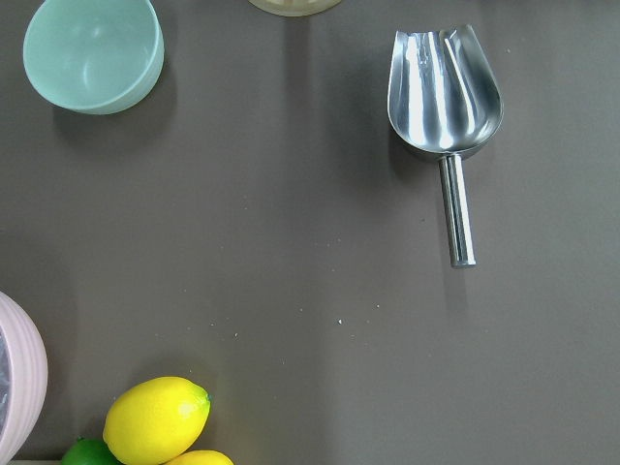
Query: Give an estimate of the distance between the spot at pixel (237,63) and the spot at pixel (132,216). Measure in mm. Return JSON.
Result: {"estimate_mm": 188}
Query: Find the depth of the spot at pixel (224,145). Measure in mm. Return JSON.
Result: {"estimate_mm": 447}
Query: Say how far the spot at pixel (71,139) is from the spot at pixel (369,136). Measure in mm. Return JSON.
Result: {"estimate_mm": 308}
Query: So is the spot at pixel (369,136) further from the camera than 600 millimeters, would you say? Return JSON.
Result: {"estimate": false}
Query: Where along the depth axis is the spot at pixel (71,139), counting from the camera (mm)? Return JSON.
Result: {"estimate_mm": 465}
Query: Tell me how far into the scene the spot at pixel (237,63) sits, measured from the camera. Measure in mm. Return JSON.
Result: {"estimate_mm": 459}
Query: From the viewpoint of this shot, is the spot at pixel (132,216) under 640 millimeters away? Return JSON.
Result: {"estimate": true}
